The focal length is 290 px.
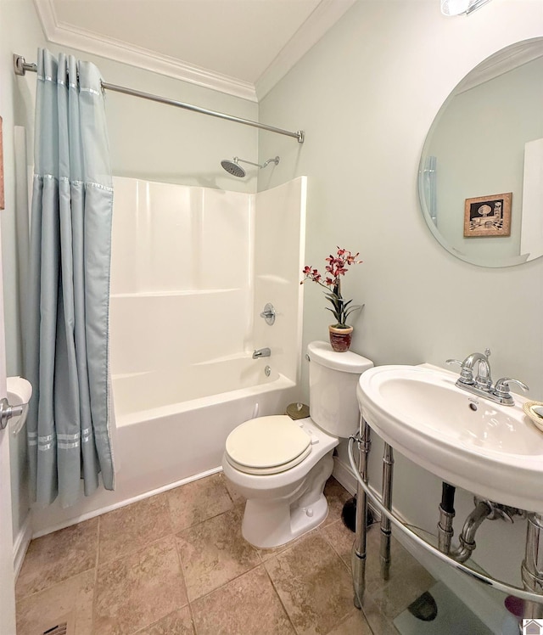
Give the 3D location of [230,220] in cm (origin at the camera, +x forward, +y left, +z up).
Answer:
(227, 32, 76)

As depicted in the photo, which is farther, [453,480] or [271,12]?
[271,12]

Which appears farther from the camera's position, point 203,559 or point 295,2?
point 295,2

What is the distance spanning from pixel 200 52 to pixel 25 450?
2.43 meters

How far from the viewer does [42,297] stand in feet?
3.89

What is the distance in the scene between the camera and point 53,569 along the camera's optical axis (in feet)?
3.88

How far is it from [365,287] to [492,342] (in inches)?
22.6

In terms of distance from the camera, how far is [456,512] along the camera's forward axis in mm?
1071

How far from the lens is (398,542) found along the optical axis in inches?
48.3

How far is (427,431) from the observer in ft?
2.16

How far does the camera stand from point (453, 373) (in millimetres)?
1040

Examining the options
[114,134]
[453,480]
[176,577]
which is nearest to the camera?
[453,480]

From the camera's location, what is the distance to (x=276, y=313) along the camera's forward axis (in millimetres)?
2104

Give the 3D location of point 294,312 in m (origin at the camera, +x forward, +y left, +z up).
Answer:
(1.89, -0.15, 0.03)

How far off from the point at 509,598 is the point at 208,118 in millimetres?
2882

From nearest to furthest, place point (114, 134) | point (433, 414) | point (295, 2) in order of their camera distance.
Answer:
point (433, 414) < point (295, 2) < point (114, 134)

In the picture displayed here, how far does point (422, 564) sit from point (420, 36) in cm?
206

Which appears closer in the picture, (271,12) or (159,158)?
(271,12)

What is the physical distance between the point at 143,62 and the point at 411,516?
9.69 feet

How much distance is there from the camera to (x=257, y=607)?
106cm

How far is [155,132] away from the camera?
199cm

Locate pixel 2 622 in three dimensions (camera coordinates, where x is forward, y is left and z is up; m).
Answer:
(0.62, 0.57, -0.65)

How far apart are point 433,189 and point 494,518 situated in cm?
109
